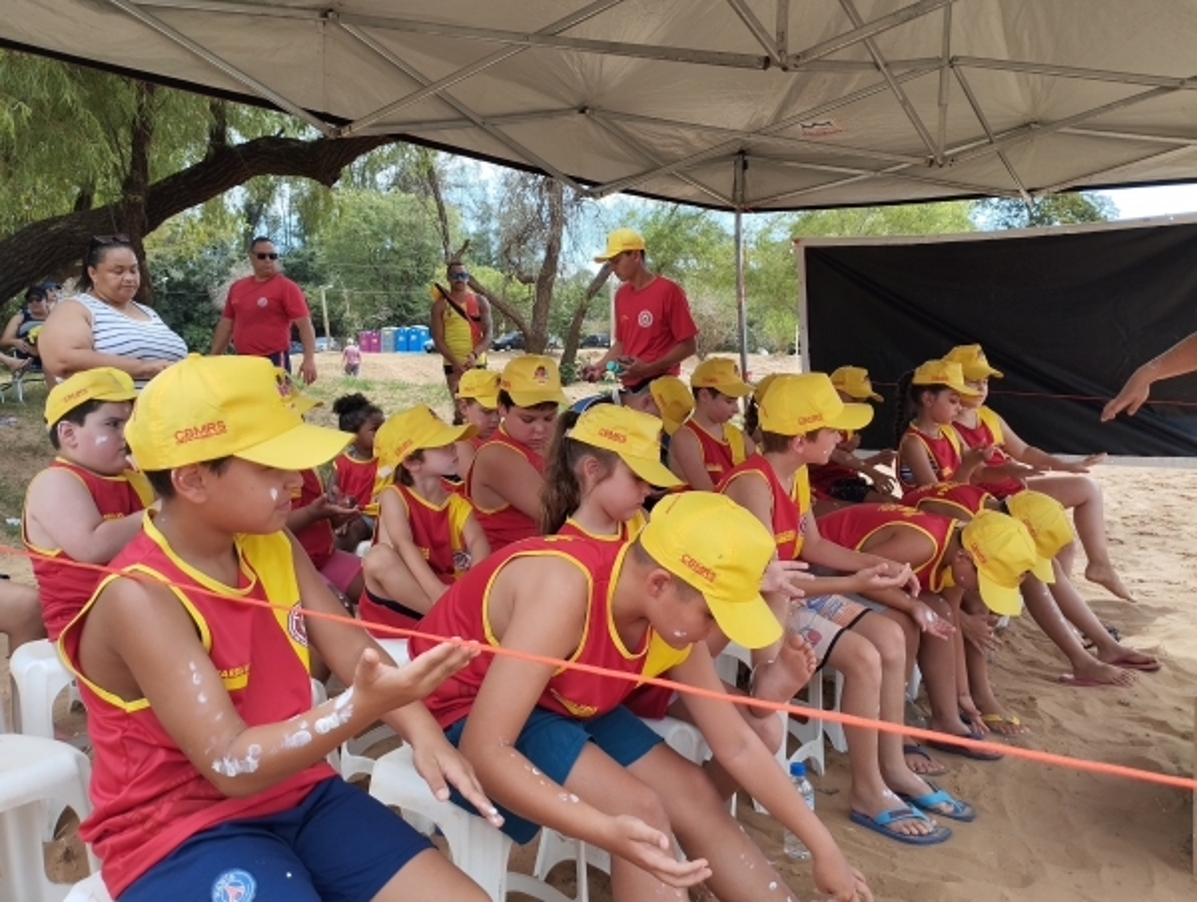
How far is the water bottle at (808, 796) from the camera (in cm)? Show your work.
Edges: (803, 762), (795, 859)
Actual span ≈ 29.6 cm
Span in the image = √((803 − 795)² + (859 − 762)²) = 97 px
Focal length ≈ 920 px
Distance from the camera = focal length × actual span ÷ span in the image = 920 × 29.6 ÷ 97 = 280.7 cm
